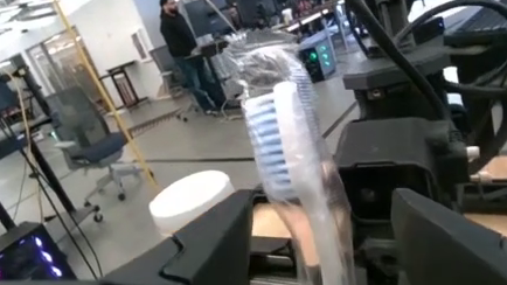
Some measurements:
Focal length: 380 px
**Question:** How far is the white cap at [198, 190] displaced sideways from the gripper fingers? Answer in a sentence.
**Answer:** The off-center distance of the white cap at [198, 190] from the gripper centerline is 122 millimeters left.

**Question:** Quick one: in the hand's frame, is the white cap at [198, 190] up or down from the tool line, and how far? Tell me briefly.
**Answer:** You'd move 173 millimeters down.

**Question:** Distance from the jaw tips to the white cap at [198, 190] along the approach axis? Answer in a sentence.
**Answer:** Depth-wise, along the approach, the white cap at [198, 190] lies in front of the fingers by 327 millimeters.

